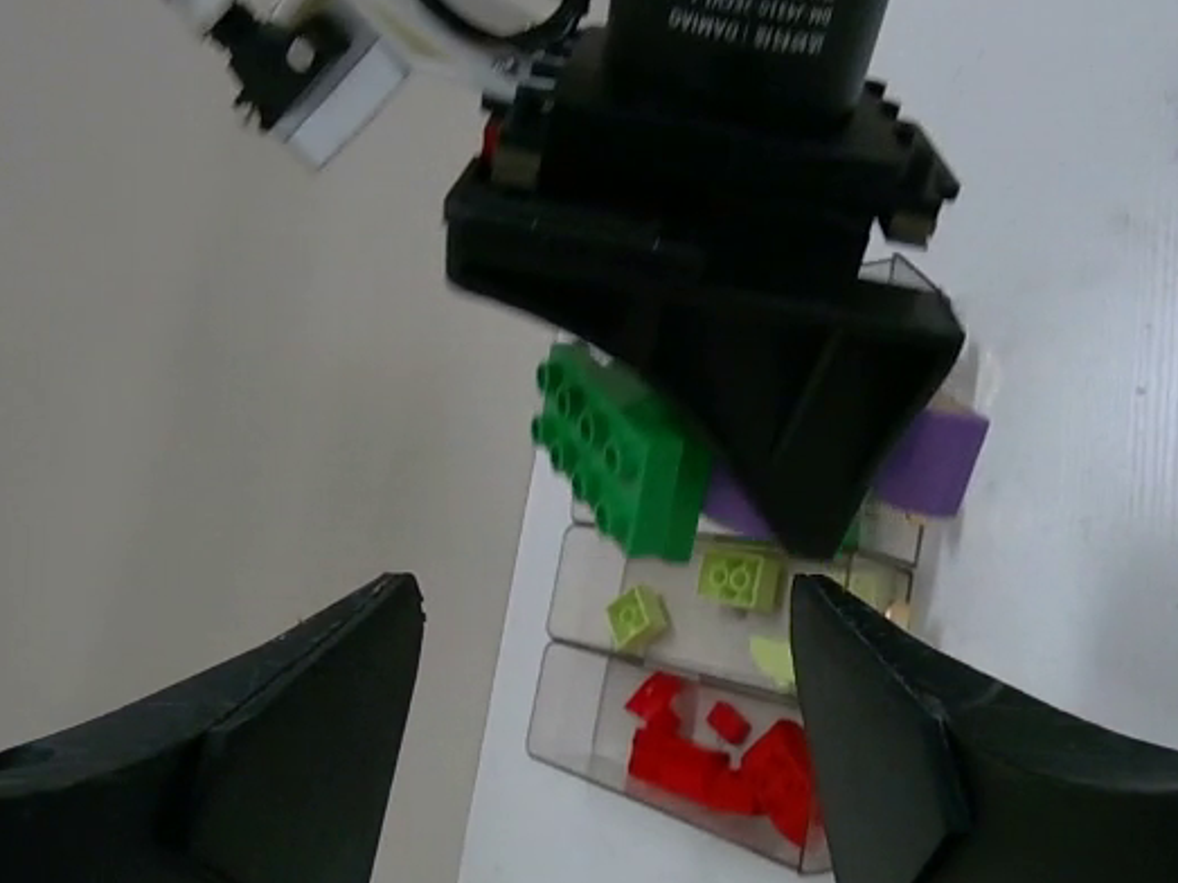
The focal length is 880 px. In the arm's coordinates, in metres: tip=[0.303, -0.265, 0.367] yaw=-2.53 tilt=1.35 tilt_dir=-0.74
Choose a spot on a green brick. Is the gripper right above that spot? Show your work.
Green brick: pixel (622, 447)
Spot straight below the gripper: (1176, 736)
Gap right in the picture ≈ -0.024 m
Gap up in the picture ≈ 0.045 m
Picture right, in the arm's axes = (cos(yaw), sin(yaw)) = (cos(-2.53), sin(-2.53)) = (-0.819, -0.574)
Picture up, in the arm's axes = (-sin(yaw), cos(yaw)) = (0.574, -0.819)
Move = gap right × picture right + gap up × picture up = -0.024 × (-0.819, -0.574) + 0.045 × (0.574, -0.819) = (0.045, -0.023) m
Goal = tip + move = (0.303, -0.265) + (0.045, -0.023) = (0.348, -0.288) m
Distance to move = √(0.045² + (-0.023)²) = 0.051 m
Lined up (within 0.02 m)? 0.051 ≥ 0.02, so no
